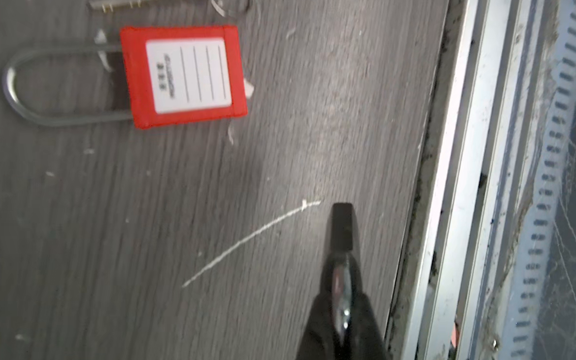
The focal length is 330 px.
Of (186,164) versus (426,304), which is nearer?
(186,164)

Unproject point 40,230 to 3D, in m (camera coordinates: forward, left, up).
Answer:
(0.160, 0.102, -0.018)

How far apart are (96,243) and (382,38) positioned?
0.174 meters

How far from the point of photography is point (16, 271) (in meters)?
0.162

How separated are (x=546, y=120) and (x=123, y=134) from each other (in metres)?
0.276

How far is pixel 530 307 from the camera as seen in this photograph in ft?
0.812

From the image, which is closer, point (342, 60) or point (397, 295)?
point (342, 60)

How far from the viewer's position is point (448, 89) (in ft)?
0.650

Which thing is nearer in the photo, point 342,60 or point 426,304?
point 342,60

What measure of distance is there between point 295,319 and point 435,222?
0.346 ft

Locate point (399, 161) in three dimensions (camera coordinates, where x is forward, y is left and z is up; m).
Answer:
(0.198, -0.071, 0.011)

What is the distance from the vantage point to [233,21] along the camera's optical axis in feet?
0.521

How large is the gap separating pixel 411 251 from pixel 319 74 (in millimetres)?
128

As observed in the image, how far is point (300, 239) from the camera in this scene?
192 millimetres

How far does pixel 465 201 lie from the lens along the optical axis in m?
0.216

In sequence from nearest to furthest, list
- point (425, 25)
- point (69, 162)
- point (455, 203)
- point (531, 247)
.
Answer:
point (69, 162), point (425, 25), point (455, 203), point (531, 247)

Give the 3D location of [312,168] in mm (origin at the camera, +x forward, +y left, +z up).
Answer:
(185, -15, 7)

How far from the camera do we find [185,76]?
0.141 m

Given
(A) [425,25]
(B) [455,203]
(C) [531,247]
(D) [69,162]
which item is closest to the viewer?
(D) [69,162]

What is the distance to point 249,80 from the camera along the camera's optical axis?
16.7 centimetres

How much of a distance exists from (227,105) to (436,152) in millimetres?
139

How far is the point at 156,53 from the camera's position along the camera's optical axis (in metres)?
0.136

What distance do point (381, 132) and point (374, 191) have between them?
3.5cm
